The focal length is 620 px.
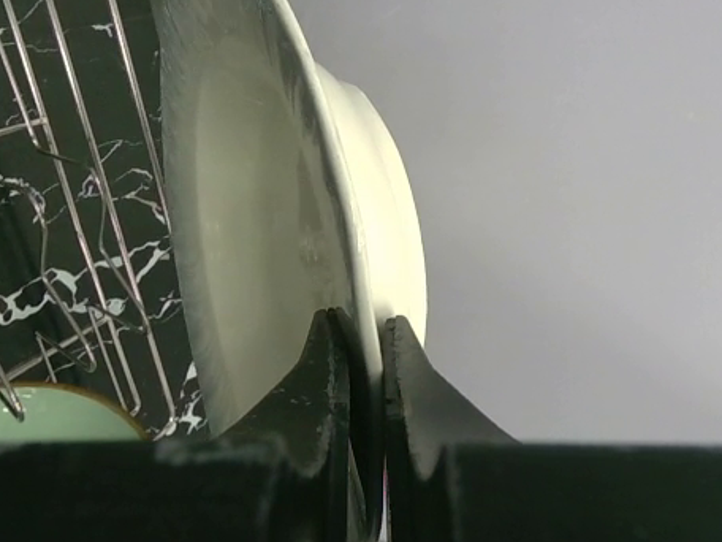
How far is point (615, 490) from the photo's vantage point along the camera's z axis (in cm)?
3.2

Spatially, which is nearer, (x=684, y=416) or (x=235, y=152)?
(x=235, y=152)

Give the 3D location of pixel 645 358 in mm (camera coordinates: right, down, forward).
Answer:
(192, 59, 415)

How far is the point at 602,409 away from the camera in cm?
45.0

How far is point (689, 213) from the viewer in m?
0.356

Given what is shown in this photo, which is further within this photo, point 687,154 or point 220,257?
point 687,154

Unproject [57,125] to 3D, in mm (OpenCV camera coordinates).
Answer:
(-159, -76, 325)

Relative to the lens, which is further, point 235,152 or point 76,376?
point 76,376

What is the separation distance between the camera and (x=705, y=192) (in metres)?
0.347

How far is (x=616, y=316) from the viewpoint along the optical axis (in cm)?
41.1

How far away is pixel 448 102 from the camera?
15.89 inches

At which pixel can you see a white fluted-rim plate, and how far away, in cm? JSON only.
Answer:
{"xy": [262, 190], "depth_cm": 21.8}

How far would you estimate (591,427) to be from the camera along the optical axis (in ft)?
1.517

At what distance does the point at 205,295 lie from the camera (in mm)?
257

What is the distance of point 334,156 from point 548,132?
298mm

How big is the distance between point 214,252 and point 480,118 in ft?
0.729

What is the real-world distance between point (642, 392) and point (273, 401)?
0.401 m

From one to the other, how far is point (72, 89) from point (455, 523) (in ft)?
1.161
